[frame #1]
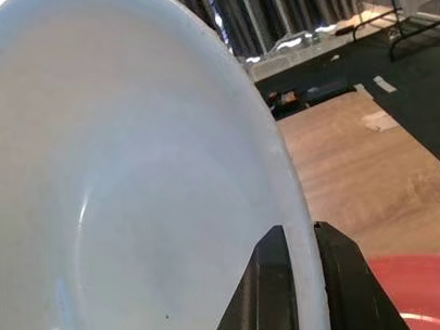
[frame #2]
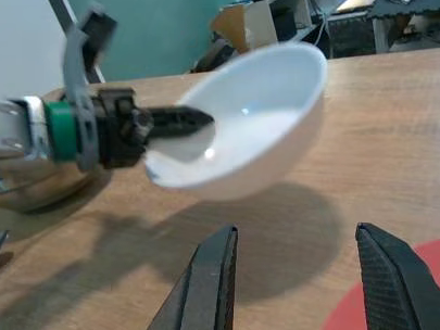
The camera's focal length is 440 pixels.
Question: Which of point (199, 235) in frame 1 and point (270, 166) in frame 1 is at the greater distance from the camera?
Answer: Point (199, 235) in frame 1.

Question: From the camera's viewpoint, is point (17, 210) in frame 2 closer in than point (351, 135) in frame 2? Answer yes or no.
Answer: No.

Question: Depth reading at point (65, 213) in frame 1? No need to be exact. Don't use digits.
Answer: One hundred fifty-eight millimetres.

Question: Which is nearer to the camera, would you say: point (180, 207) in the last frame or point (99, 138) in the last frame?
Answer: Point (99, 138) in the last frame.

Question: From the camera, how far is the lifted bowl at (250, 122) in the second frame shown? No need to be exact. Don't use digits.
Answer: Three hundred sixty millimetres.

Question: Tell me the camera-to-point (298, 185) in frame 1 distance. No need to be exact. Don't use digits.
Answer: Seventy-five millimetres.

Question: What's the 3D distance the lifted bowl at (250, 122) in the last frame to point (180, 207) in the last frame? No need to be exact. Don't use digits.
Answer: One hundred four millimetres.

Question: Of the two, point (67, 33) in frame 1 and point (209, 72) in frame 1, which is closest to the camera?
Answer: Point (209, 72) in frame 1.

